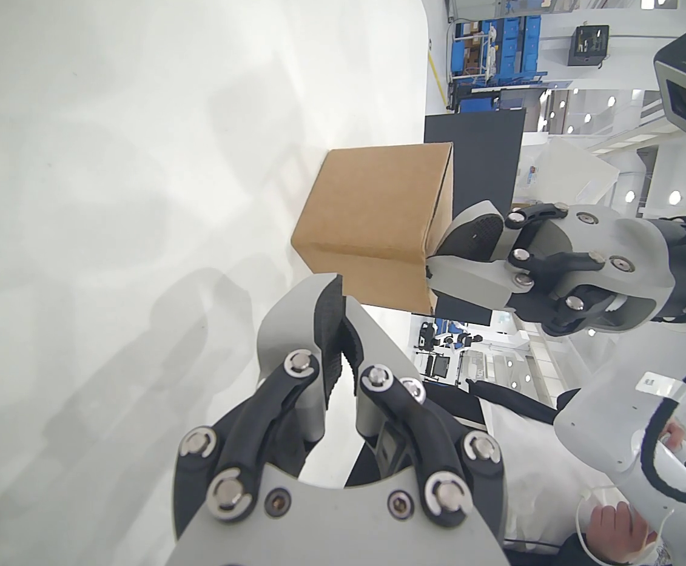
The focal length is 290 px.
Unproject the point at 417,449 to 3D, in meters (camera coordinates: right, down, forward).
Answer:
(0.017, 0.037, 0.062)

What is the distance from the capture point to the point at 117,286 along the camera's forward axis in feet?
0.293

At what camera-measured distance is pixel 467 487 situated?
0.203 feet

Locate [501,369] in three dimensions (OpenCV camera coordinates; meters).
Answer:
(3.127, 1.688, 5.564)

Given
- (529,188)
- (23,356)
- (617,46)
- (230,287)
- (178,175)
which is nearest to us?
(23,356)

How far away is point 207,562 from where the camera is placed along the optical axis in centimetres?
4.7

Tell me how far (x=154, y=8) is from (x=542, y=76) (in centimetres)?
755.5

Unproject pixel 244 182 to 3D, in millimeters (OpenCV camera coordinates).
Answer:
(-47, -48, 138)

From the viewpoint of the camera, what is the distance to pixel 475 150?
0.981 m

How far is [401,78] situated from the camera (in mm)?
358

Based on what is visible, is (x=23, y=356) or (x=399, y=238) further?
(x=399, y=238)

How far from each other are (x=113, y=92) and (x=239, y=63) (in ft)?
0.210

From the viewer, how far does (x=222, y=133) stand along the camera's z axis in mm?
124

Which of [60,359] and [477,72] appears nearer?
[60,359]

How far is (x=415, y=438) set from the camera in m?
0.064

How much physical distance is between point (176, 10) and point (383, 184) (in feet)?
0.384

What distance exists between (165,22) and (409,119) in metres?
0.385

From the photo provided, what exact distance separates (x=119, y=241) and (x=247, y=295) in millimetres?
65

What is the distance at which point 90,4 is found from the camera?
7.3cm

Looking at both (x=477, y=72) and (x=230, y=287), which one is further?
(x=477, y=72)

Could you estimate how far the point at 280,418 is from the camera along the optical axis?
0.227ft

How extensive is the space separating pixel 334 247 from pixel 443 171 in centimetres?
7.4

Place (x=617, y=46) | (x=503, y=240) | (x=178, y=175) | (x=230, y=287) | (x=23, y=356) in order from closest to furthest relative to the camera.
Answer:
(x=23, y=356) < (x=178, y=175) < (x=230, y=287) < (x=503, y=240) < (x=617, y=46)
